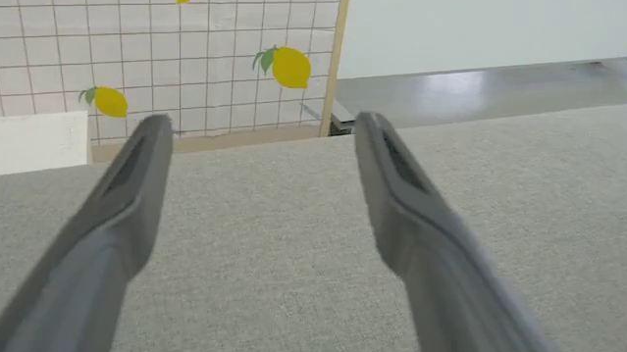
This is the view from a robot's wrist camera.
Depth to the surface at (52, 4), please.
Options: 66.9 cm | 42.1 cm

66.9 cm

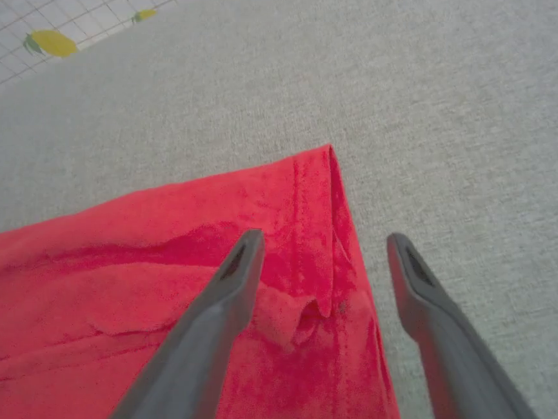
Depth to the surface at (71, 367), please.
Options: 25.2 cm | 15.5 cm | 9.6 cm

15.5 cm

